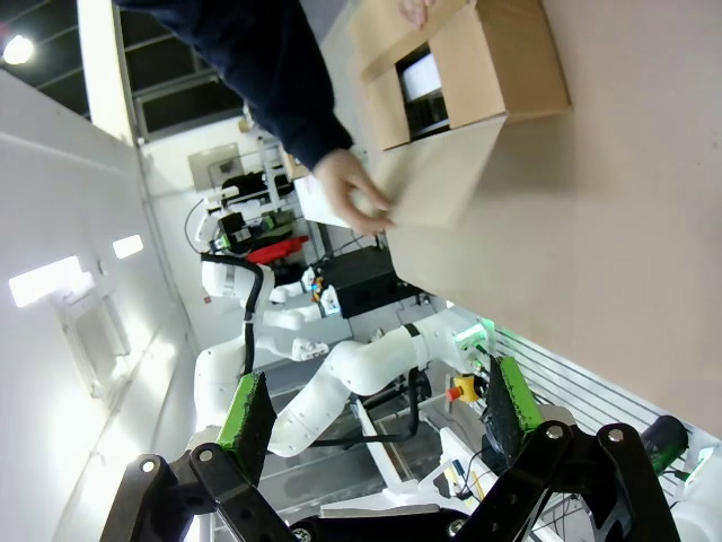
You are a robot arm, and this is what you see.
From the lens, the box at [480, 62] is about 355 mm away.
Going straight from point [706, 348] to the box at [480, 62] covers 365 mm.
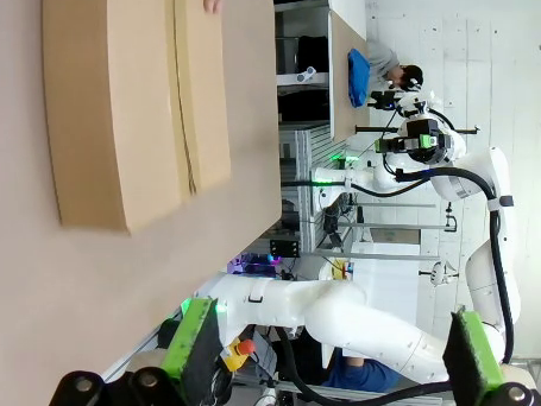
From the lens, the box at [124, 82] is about 415 mm away.
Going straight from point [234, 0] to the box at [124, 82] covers 538 mm.
